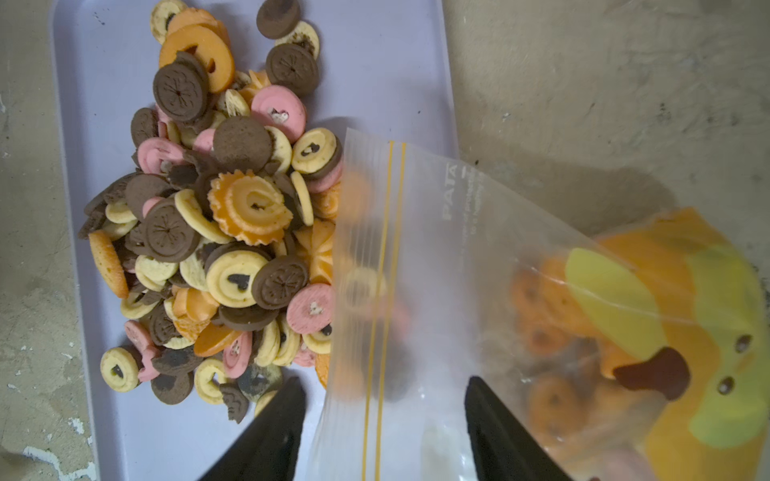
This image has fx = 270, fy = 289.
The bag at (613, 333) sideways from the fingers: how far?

0.101 m to the right, approximately.

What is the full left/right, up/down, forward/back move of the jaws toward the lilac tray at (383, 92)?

Estimate: 0.001 m to the left, 0.089 m up and 0.129 m forward.

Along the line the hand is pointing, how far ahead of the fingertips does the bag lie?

0.027 m along the approach axis.

